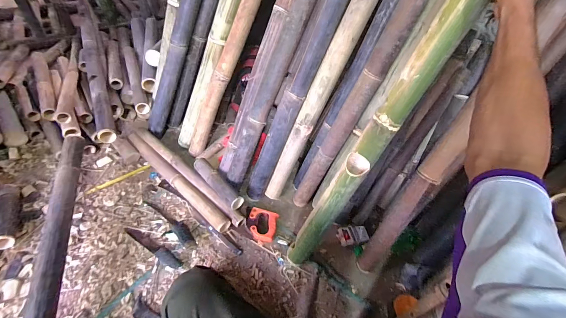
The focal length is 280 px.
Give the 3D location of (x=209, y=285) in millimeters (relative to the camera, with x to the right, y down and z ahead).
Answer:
(-114, 196, 430)

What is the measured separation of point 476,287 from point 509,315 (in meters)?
0.036

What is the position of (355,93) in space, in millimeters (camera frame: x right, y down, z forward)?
(202, -182, 768)

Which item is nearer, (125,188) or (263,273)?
(263,273)

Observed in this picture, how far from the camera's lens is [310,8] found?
779 millimetres

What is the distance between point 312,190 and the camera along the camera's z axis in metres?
1.018

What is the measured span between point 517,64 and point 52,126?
1.569 m

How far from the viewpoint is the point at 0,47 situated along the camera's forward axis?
5.739 feet

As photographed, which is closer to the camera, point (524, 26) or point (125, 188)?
point (524, 26)

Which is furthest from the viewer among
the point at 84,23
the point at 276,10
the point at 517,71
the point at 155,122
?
the point at 84,23

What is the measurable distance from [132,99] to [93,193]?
445 millimetres

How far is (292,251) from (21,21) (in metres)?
2.406

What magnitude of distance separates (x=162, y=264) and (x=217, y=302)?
542 mm

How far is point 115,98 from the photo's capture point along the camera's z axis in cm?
125.7

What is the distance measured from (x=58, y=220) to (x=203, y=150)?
0.533m

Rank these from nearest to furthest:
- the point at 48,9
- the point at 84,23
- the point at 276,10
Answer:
the point at 276,10
the point at 84,23
the point at 48,9

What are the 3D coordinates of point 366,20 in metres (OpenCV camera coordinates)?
(0.222, -0.371, 0.740)

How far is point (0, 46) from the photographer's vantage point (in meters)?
1.746

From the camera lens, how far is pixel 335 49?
78.9cm

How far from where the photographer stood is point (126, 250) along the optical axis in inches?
35.46

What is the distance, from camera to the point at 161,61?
1.146m

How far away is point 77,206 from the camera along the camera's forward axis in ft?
3.229

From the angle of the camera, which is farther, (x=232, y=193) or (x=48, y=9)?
(x=48, y=9)
